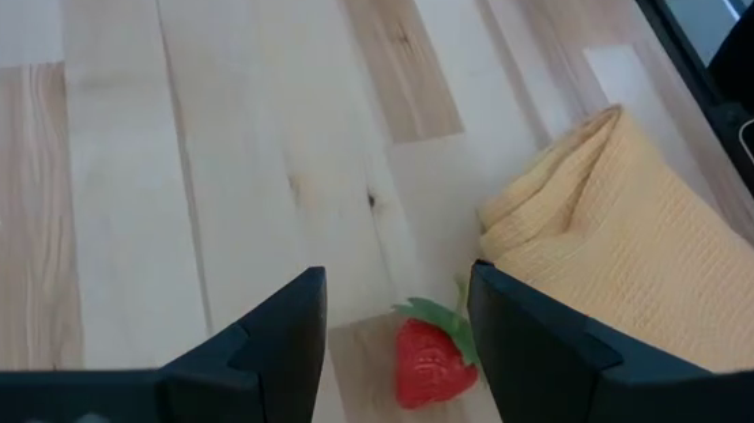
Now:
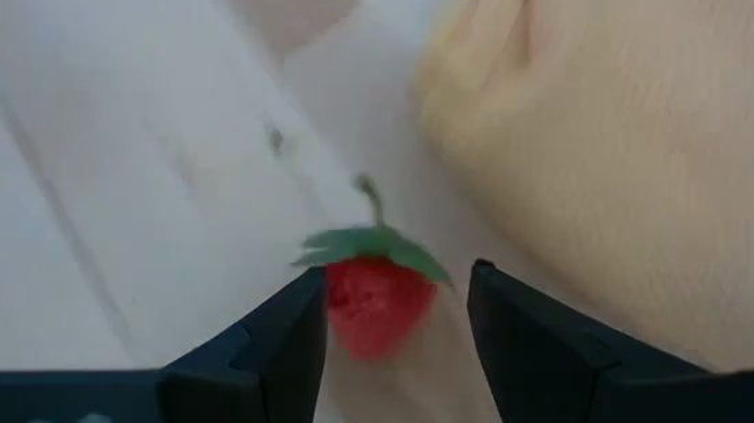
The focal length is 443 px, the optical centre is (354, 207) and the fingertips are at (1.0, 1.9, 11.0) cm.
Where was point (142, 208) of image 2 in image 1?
[252, 207]
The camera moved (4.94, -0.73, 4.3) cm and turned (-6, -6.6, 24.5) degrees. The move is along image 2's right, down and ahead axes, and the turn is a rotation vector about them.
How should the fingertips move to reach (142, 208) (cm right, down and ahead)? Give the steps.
Same point in image 1: (252, 207)
Lens distortion: small
With the camera's turn undone = (252, 207) rotated by (6, 6.6, -24.5) degrees = (302, 193)
Parallax in x = 302 − 142 = 160 px
Pixels from centre = 302 − 354 = -52 px
Depth = (focal length × move right − pixels from centre × move ahead) ÷ parallax = (443 × 4.94 − (-52) × 4.3) ÷ 160 = (2188.42 − (-223.6)) ÷ 160 = 2412.02 ÷ 160 = 15.1 cm
Right of the camera = (x − centre x) × depth ÷ focal length = (142 − 354) × 15.1 ÷ 443 = -7.2 cm
Down from the camera = (y − centre y) × depth ÷ focal length = (208 − 207) × 15.1 ÷ 443 = 0.0 cm
Offset = (right, down, depth) − fingertips = (-7.2, 0.0, 15.1) − (1.0, 1.9, 11.0) = (-8.2, -1.9, 4.1) cm
Between the fingers? no
